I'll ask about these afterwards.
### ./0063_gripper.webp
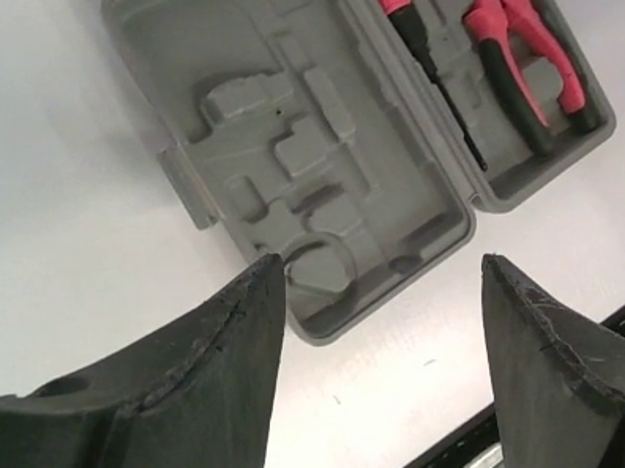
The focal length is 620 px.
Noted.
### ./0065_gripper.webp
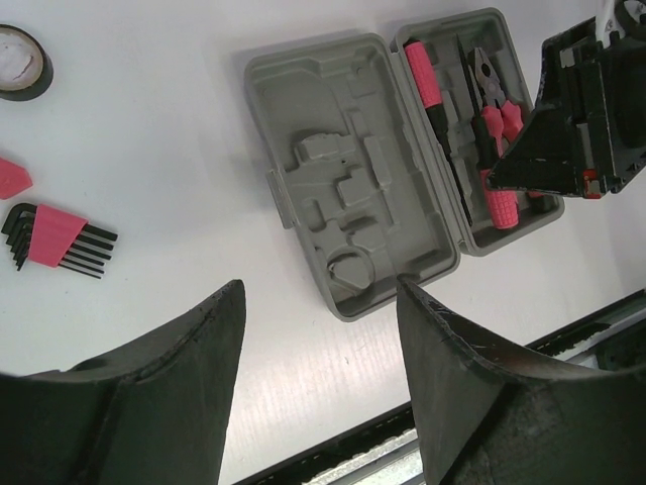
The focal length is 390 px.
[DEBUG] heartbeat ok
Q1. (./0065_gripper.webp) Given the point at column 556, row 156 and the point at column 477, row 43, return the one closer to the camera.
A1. The point at column 556, row 156

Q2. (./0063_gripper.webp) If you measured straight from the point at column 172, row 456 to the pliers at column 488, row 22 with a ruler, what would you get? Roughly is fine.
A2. 13 in

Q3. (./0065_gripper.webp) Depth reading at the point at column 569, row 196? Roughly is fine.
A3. 10 in

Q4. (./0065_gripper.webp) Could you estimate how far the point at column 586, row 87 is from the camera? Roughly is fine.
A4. 9 in

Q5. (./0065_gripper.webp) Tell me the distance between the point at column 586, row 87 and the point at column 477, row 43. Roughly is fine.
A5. 7 in

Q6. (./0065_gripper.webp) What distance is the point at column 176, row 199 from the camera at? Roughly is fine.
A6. 11 in

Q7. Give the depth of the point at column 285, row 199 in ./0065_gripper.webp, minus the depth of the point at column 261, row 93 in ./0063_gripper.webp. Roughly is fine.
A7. -2 in

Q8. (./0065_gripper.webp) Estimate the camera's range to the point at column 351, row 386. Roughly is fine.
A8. 12 in

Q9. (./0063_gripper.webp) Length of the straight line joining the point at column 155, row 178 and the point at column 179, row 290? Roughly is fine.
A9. 2 in

